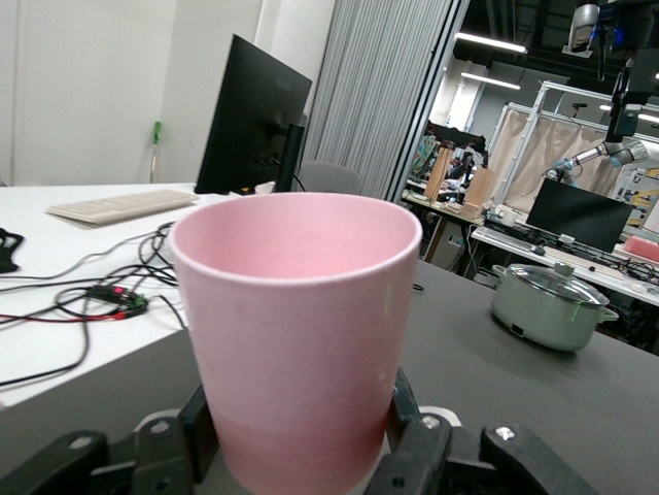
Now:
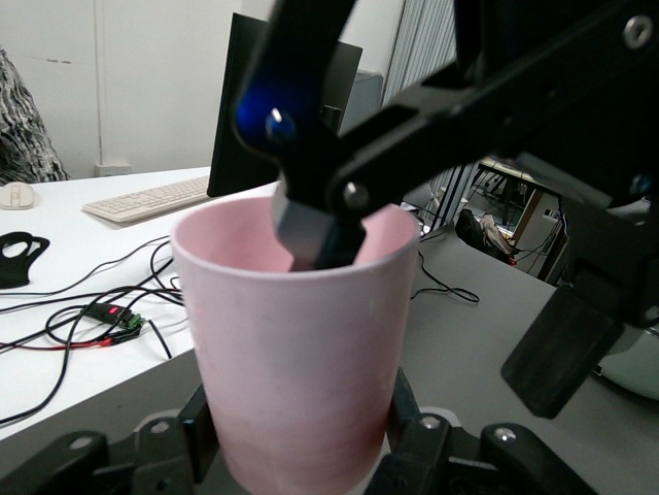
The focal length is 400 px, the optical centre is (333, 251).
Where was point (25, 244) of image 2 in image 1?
[1, 239]
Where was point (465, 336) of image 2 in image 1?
[421, 313]
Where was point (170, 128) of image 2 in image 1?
[94, 153]
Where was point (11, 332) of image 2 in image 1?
[19, 308]
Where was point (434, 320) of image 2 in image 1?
hidden
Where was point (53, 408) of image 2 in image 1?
[89, 365]
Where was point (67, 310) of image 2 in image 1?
[71, 291]
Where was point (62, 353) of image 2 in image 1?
[79, 324]
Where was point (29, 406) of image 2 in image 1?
[65, 363]
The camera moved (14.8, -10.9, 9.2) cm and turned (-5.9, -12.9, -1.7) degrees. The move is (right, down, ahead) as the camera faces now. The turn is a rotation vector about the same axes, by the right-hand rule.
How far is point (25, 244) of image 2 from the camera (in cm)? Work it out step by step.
Match in image 1: (1, 239)
Lens distortion: small
Without the rotation = (1, 239) rotated by (5.9, 12.9, 1.7) degrees = (130, 195)
Parallax in x = 130 - 25 = 105 px
Pixels from centre = 130 - 333 = -203 px
Depth = (focal length * move right - pixels from centre * move ahead) / parallax = (400 * 14.8 - (-203) * 9.2) / 105 = (5920 - (-1867.6)) / 105 = 7787.6 / 105 = 74.2 cm
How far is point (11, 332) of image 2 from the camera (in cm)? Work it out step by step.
Match in image 1: (19, 308)
Lens distortion: small
Without the rotation = (19, 308) rotated by (5.9, 12.9, 1.7) degrees = (145, 255)
Parallax in x = 145 - 11 = 134 px
Pixels from centre = 145 - 333 = -188 px
Depth = (focal length * move right - pixels from centre * move ahead) / parallax = (400 * 14.8 - (-188) * 9.2) / 134 = (5920 - (-1729.6)) / 134 = 7649.6 / 134 = 57.1 cm
